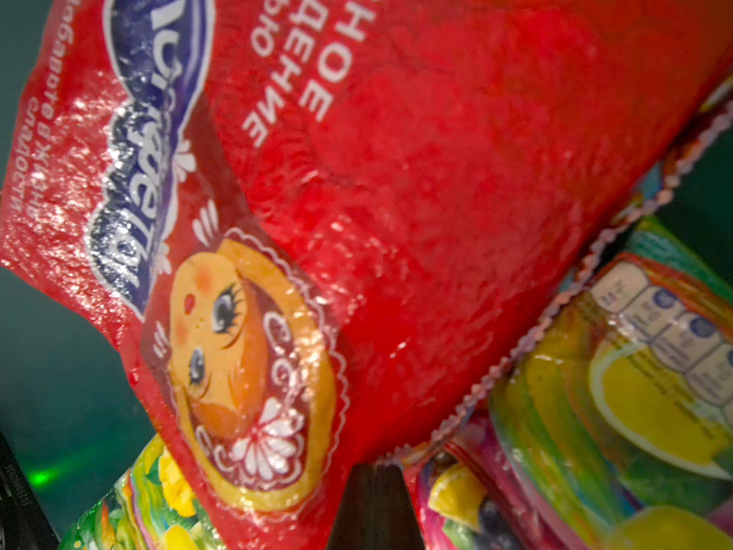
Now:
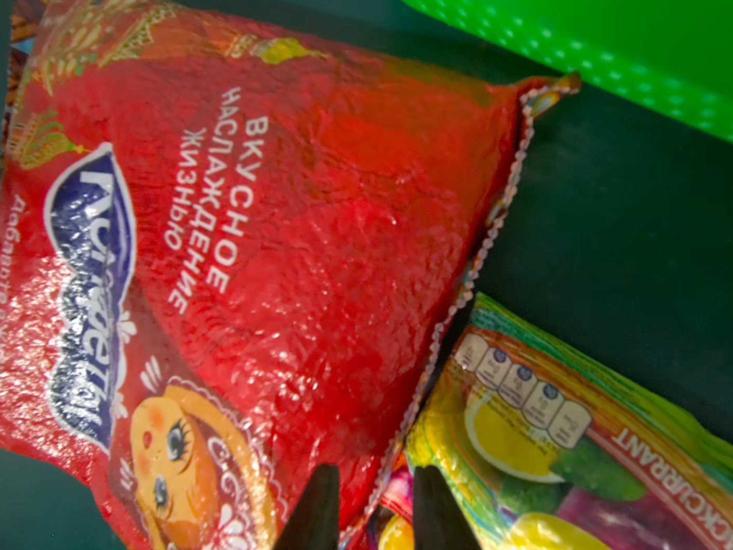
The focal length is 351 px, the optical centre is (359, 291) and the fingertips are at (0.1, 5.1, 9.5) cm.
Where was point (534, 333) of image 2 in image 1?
[719, 280]
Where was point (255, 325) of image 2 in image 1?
[356, 171]
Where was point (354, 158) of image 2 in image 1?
out of view
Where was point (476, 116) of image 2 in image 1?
out of view
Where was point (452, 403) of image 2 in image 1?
[573, 348]
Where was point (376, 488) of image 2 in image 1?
[453, 415]
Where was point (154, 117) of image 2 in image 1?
out of view
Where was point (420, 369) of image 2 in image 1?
[560, 286]
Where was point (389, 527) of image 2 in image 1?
[449, 474]
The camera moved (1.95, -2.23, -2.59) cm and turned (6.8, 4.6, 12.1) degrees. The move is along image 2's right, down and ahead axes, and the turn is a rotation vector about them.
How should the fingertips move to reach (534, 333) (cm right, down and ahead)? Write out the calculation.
Match in image 1: (719, 280)
Lens distortion: small
With the camera's turn undone = (719, 280) rotated by (-6.8, -4.6, -12.1) degrees = (658, 254)
Shift in x = 658 − 534 = 124 px
Pixels from centre = 658 − 359 = 299 px
Depth = (focal length × move right − pixels from centre × move ahead) ÷ shift = (351 × 1.95 − 299 × (-2.59)) ÷ 124 = (684.45 − (-774.41)) ÷ 124 = 1458.86 ÷ 124 = 11.8 cm
Right of the camera = (x − centre x) × depth ÷ focal length = (534 − 359) × 11.8 ÷ 351 = 5.9 cm
Down from the camera = (y − centre y) × depth ÷ focal length = (333 − 291) × 11.8 ÷ 351 = 1.4 cm
Offset = (right, down, depth) − fingertips = (5.9, 1.4, 11.8) − (0.1, 5.1, 9.5) = (5.8, -3.7, 2.3) cm
Between the fingers? no
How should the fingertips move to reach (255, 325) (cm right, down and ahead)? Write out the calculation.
Match in image 1: (356, 171)
Lens distortion: small
With the camera's turn undone = (356, 171) rotated by (-6.8, -4.6, -12.1) degrees = (308, 221)
Shift in y = 221 − 325 = -104 px
Pixels from centre = 221 − 291 = -70 px
Depth = (focal length × move down − pixels from centre × move ahead) ÷ shift = (351 × (-2.23) − (-70) × (-2.59)) ÷ (-104) = (-782.73 − 181.3) ÷ (-104) = -964.03 ÷ (-104) = 9.3 cm
Right of the camera = (x − centre x) × depth ÷ focal length = (255 − 359) × 9.3 ÷ 351 = -2.8 cm
Down from the camera = (y − centre y) × depth ÷ focal length = (325 − 291) × 9.3 ÷ 351 = 0.9 cm
Offset = (right, down, depth) − fingertips = (-2.8, 0.9, 9.3) − (0.1, 5.1, 9.5) = (-2.9, -4.2, -0.2) cm
Between the fingers? no
